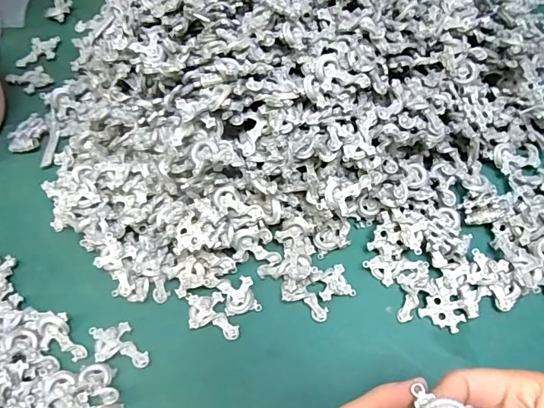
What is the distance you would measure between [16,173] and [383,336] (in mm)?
361

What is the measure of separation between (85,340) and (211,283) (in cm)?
10.6

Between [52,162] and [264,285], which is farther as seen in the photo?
[52,162]

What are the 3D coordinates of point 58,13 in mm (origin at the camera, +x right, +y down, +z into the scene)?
(-243, -218, 524)

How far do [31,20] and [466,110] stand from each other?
48.8 centimetres

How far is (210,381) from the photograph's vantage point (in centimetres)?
33.2

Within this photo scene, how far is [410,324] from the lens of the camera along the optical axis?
1.135ft

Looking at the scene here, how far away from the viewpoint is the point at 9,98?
47.1cm

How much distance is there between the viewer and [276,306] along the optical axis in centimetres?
35.6

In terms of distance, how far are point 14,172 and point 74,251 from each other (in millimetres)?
108

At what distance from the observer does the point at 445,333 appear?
0.34 m

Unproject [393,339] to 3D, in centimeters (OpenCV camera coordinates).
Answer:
(9.6, 10.7, 34.3)

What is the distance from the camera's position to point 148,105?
366mm

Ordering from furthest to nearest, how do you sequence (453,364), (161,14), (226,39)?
(161,14)
(226,39)
(453,364)

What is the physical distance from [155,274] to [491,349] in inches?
10.75

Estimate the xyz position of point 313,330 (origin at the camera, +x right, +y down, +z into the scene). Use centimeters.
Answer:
(3.3, 10.0, 34.6)

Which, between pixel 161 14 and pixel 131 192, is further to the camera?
pixel 161 14

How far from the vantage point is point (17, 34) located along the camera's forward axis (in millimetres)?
522

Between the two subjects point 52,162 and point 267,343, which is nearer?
point 267,343

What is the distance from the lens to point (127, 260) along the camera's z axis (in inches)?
14.33

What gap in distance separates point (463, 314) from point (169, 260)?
0.24 metres

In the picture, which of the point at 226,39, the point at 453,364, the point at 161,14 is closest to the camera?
the point at 453,364

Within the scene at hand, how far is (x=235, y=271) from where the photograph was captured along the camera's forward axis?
36.7 centimetres
